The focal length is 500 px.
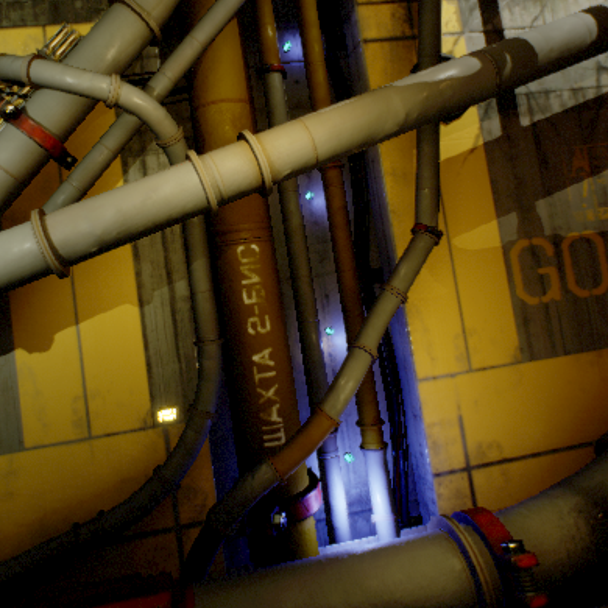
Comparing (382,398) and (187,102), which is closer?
(187,102)

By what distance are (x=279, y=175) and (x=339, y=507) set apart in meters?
3.73

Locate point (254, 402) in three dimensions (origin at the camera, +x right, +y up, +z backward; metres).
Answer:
(-0.54, -1.00, -5.36)

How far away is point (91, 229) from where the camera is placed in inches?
156

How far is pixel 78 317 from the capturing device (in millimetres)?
5091

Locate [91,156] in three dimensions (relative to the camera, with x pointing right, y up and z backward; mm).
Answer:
(-2162, 1491, -4683)

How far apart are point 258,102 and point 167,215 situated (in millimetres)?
2548

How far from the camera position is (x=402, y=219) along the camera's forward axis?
19.6ft

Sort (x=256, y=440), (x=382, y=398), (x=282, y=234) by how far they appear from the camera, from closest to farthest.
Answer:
(x=256, y=440)
(x=282, y=234)
(x=382, y=398)

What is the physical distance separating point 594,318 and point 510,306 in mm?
1104

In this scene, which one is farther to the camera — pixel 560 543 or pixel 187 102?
pixel 187 102

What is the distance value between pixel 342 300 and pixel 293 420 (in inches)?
57.0

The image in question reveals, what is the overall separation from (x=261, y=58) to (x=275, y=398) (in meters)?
3.88

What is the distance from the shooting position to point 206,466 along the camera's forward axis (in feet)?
18.1

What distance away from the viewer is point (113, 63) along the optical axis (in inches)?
175

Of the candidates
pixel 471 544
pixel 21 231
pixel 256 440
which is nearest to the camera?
pixel 21 231

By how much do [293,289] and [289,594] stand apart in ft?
9.42

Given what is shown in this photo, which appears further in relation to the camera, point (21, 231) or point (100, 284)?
point (100, 284)

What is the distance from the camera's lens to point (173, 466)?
16.8 feet

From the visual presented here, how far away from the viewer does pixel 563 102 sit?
6.45 meters

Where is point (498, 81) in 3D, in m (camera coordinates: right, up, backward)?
(1.87, 2.18, -4.90)

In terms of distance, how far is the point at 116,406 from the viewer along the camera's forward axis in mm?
5234

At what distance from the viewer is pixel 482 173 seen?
6.20m
